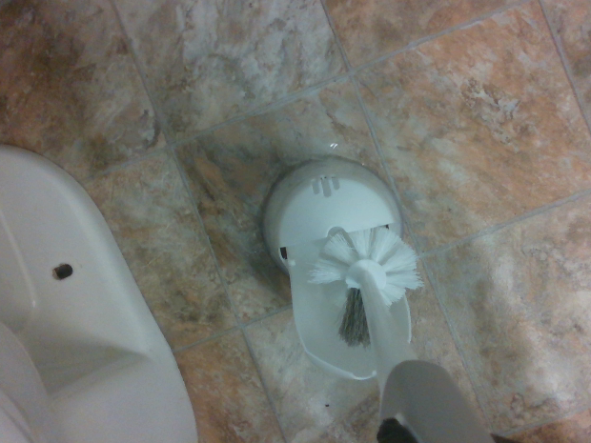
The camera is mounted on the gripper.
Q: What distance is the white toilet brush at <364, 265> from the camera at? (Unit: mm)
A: That's 395 mm.
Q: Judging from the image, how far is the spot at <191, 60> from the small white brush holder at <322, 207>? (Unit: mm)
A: About 263 mm apart.
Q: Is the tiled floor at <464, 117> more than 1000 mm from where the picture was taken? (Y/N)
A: N
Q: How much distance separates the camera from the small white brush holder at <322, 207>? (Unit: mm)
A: I'd say 407 mm.
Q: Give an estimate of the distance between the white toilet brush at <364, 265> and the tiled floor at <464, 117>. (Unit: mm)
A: Estimated: 249 mm.
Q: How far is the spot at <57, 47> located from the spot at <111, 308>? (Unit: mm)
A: Roughly 268 mm.
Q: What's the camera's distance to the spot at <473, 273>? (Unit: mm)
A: Somewhere near 576 mm.
